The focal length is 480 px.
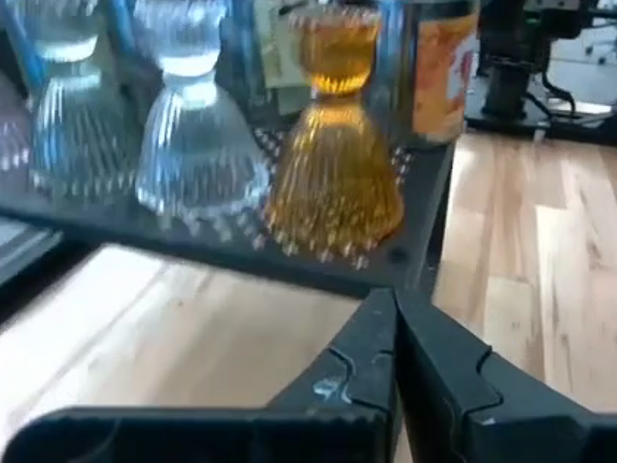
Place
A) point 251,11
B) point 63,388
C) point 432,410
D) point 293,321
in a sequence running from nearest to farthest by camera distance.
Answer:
1. point 432,410
2. point 251,11
3. point 63,388
4. point 293,321

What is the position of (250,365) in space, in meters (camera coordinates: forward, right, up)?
(0.330, -0.039, -0.092)

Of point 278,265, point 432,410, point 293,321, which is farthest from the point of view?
point 293,321

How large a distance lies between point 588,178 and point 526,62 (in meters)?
0.183

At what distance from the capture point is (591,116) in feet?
2.109

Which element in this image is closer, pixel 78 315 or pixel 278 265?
pixel 278 265

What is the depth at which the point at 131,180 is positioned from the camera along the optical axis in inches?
10.36

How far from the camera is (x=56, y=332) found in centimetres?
36.3

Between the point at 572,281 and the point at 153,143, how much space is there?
13.72 inches

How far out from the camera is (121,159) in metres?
0.260

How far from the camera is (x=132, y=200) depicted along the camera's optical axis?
9.73 inches

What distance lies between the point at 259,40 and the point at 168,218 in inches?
5.06

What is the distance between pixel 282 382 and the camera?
31.6cm

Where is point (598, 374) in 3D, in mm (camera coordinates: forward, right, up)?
(308, 199, -98)

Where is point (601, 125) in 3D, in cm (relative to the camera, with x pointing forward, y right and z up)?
(61.0, 39.7, 14.4)

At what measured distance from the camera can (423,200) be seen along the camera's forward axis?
0.243 meters

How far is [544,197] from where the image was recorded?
0.508 meters

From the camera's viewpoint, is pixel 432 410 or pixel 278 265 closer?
pixel 432 410

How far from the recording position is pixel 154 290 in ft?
1.314

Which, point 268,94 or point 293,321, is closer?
point 268,94

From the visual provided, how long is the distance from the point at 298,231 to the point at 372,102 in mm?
120

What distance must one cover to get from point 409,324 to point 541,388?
0.027m

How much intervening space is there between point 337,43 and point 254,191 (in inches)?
3.48
